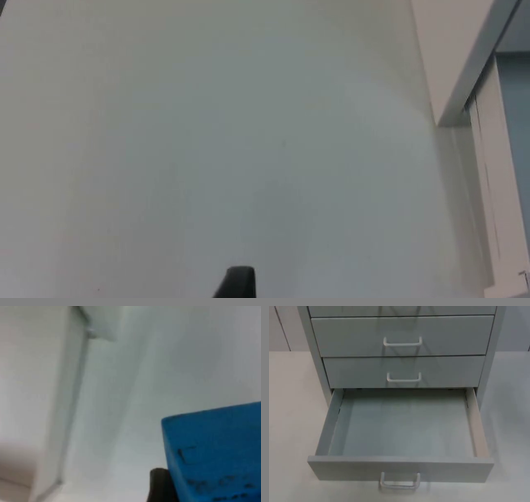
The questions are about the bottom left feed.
What's the range from the camera to the blue block at (222, 455) in inches? Leave out the unit.
3.2
What's the range from the camera to the point at (12, 307) in inches? Leave out the unit.
12.7
What's the range from the camera to the point at (211, 500) in inches? Leave out the unit.
2.9
